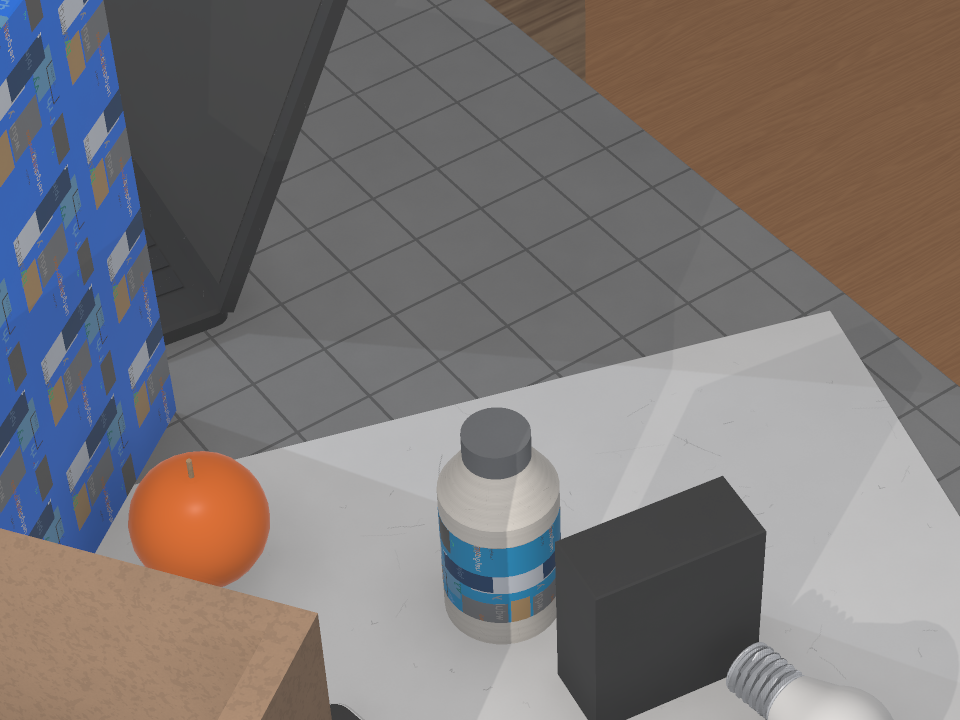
The bottle seen at column 499, row 530 — depth? Use meters.
Approximately 1.010 meters.
Pixel column 552, row 281 — depth? Use meters.
Approximately 1.234 meters.
Pixel column 506, row 621 — depth? Use meters.
Approximately 1.051 meters.
Pixel column 329, row 525 — depth? Use meters.
Approximately 1.117 meters.
The box seen at column 658, row 600 — depth? Use meters.
Approximately 0.984 meters.
